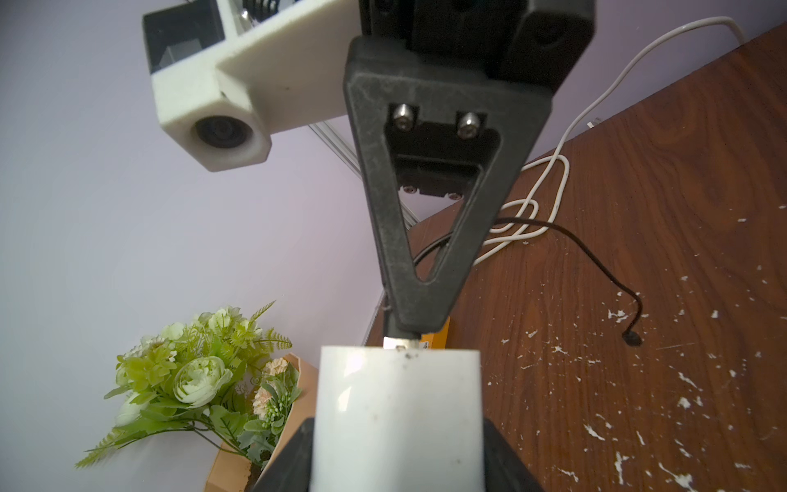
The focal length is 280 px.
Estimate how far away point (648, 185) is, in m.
0.35
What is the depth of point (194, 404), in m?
0.29
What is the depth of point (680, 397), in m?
0.22
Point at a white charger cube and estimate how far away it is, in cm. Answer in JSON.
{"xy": [397, 409], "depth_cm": 7.1}
